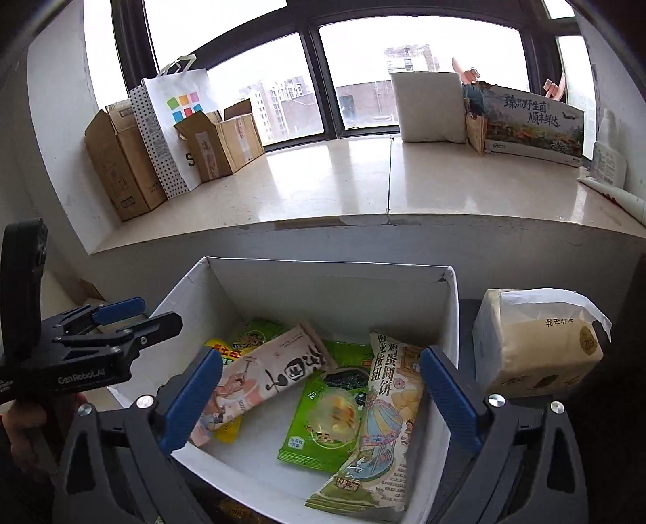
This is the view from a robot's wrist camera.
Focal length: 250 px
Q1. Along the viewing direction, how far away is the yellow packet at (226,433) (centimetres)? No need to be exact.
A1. 22 centimeters

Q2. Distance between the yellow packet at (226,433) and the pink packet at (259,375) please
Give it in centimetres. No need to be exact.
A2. 9 centimeters

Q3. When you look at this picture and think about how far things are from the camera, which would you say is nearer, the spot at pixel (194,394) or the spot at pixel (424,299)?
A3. the spot at pixel (194,394)

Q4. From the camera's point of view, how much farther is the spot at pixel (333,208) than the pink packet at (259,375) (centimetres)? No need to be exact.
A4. 7 centimeters

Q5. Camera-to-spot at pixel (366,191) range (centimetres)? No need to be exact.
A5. 31 centimeters

